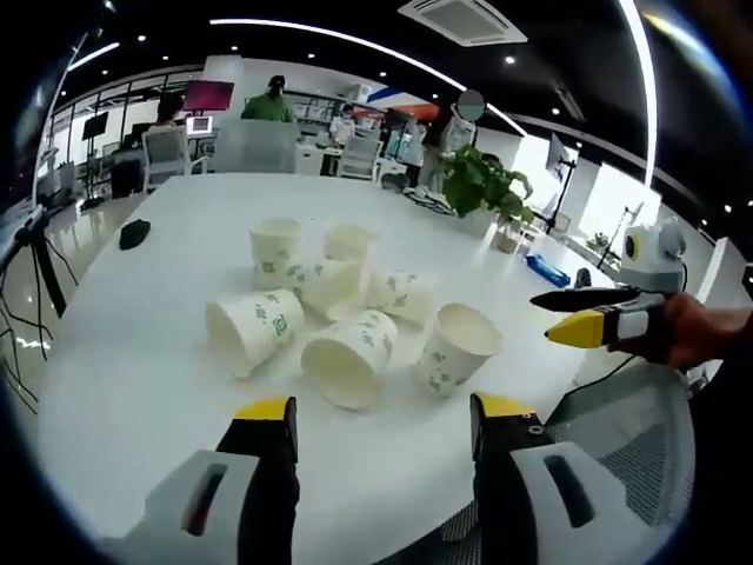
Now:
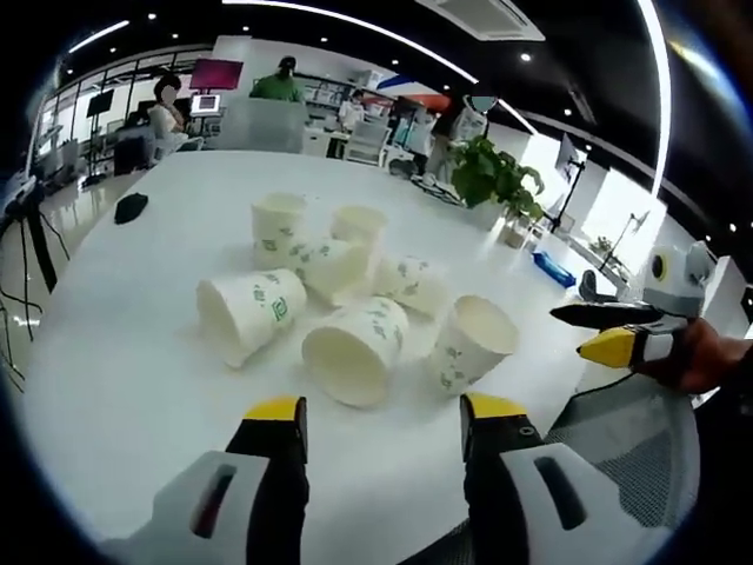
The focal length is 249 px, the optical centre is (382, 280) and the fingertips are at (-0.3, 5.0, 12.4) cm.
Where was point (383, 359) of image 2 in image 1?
[372, 365]
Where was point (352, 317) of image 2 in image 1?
[345, 329]
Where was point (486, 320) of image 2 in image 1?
[468, 325]
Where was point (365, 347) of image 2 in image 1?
[356, 356]
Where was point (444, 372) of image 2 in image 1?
[432, 375]
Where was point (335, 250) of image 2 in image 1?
[329, 268]
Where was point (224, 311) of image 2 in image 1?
[231, 329]
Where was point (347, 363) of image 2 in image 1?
[342, 371]
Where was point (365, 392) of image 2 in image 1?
[359, 397]
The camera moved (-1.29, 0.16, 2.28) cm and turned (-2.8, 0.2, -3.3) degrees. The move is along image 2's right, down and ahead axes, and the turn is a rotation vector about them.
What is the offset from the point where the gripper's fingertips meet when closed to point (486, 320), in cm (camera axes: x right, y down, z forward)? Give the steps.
Match in image 1: (468, 325)
Lens distortion: too large to triangulate
Depth: about 21.6 cm
Right of the camera: about 9.7 cm
Down from the camera: about 3.7 cm
From the fingertips = (right, down, depth) - fingertips = (9.7, 3.7, 21.6) - (-0.3, 5.0, 12.4) = (10.0, -1.3, 9.2) cm
Between the fingers? no
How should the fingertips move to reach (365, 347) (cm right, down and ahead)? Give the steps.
Match in image 1: (356, 356)
Lens distortion: too large to triangulate
Depth: about 16.2 cm
Right of the camera: about -1.2 cm
Down from the camera: about 4.5 cm
From the fingertips = (right, down, depth) - fingertips = (-1.2, 4.5, 16.2) - (-0.3, 5.0, 12.4) = (-0.9, -0.5, 3.8) cm
Between the fingers? no
